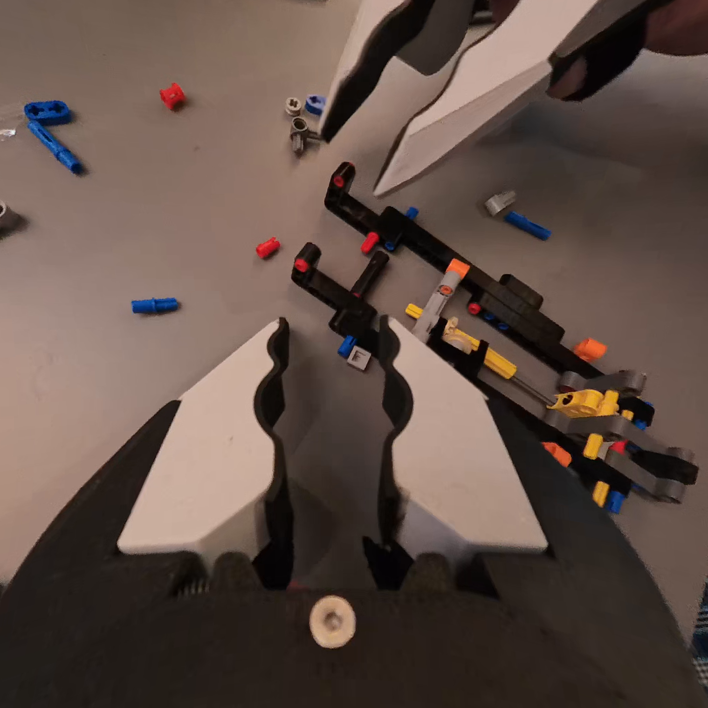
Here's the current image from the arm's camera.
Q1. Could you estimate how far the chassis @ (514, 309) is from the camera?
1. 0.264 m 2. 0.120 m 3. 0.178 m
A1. 3. 0.178 m

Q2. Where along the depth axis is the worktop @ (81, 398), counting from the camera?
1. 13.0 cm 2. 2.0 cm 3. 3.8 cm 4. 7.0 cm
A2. 1. 13.0 cm

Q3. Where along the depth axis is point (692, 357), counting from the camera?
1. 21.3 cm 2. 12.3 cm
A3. 1. 21.3 cm

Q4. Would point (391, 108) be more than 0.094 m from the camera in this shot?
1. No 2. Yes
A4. 2. Yes

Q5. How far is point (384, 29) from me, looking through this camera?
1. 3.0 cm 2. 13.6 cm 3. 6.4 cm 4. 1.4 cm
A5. 2. 13.6 cm

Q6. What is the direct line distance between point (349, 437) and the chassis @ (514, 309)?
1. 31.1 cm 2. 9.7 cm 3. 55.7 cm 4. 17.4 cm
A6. 2. 9.7 cm

